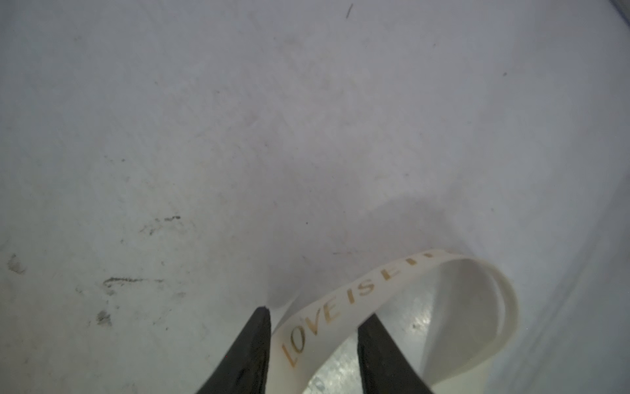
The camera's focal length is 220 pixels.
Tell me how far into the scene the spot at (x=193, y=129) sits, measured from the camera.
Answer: 10.4 centimeters.
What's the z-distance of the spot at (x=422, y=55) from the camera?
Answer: 9.2 centimeters.
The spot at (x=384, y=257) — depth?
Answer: 9.8 centimeters.
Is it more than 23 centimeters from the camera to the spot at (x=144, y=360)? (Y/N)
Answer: N.
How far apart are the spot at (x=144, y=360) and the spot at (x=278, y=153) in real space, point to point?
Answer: 12.0 centimeters.
